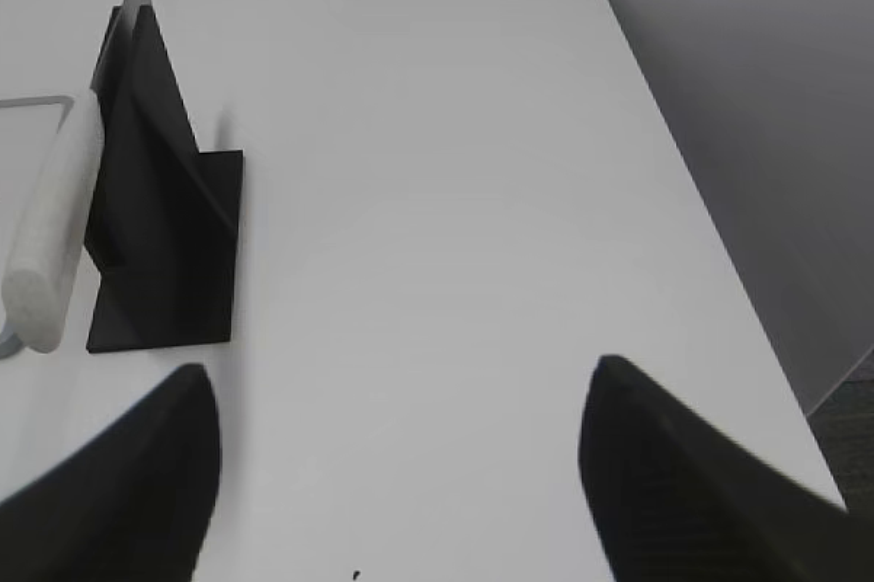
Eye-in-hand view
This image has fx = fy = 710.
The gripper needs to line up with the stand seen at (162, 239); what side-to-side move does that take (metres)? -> 0.125 to the left
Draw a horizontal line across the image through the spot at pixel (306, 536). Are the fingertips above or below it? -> Above.
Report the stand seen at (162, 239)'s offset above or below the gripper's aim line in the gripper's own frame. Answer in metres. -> 0.071 down
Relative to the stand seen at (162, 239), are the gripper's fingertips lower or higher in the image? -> Lower.
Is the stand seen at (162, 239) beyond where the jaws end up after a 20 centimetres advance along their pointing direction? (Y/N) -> Y.
